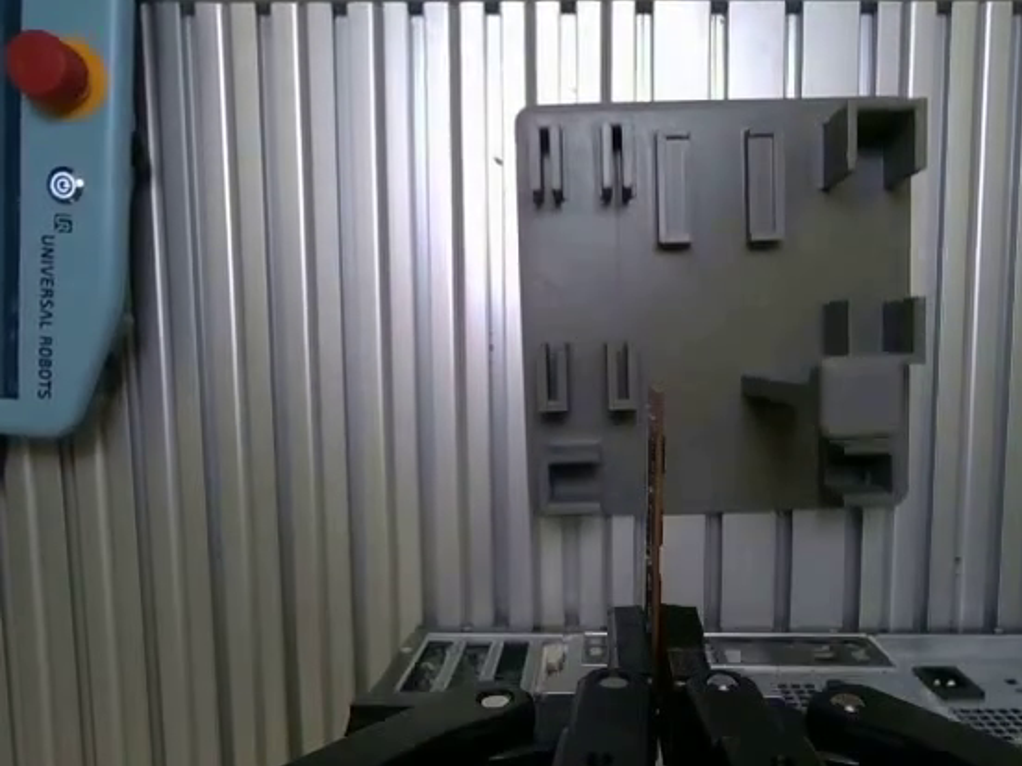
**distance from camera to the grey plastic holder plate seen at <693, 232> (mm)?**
382 mm

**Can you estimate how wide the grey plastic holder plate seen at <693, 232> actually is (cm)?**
19.6 cm

